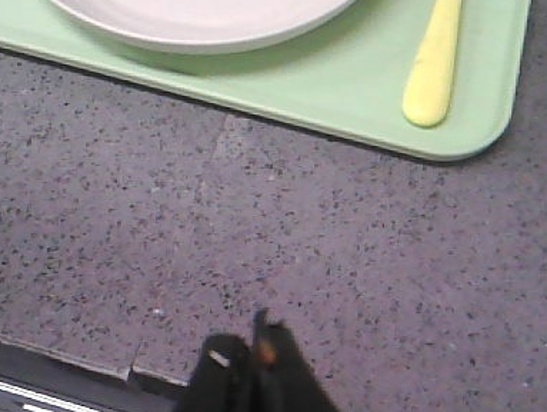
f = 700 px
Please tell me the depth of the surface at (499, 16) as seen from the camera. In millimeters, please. 382 mm.
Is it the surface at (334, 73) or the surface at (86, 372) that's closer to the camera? The surface at (86, 372).
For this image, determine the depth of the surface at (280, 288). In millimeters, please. 309 mm.
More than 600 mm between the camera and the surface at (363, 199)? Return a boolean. False
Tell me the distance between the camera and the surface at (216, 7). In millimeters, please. 378 mm.
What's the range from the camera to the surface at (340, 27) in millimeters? 376 mm.
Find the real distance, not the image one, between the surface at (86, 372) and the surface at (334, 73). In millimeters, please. 189 mm.
